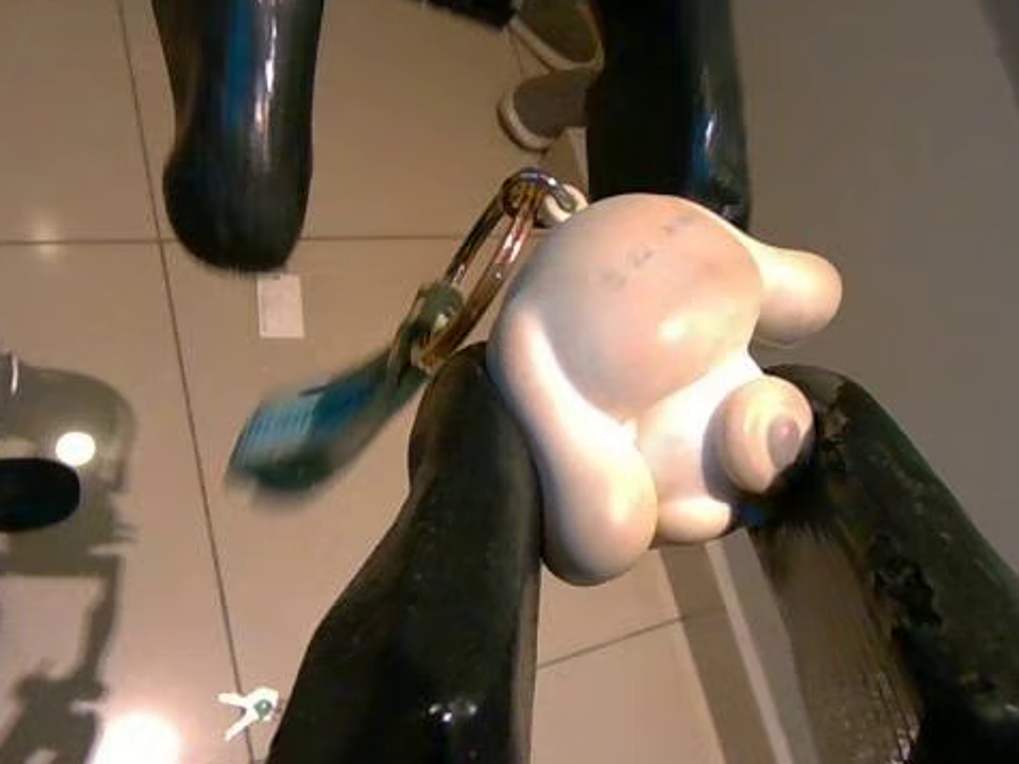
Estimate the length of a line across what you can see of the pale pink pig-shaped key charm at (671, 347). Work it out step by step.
Physical span: about 3.6 cm
Opposite edges: (628, 195), (724, 531)
Span in the image = sqrt((724 - 628)^2 + (531 - 195)^2) = 349 px
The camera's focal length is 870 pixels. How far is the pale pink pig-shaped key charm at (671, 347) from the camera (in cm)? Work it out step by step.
Depth = focal length * physical span / span in the image = 870 * 3.6 / 349 = 9.0 cm
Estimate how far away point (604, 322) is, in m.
0.082
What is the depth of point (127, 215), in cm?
87.1
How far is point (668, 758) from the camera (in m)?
0.947
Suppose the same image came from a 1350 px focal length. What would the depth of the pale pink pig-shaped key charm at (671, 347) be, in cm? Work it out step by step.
Depth = focal length * physical span / span in the image = 1350 * 3.6 / 349 = 13.9 cm
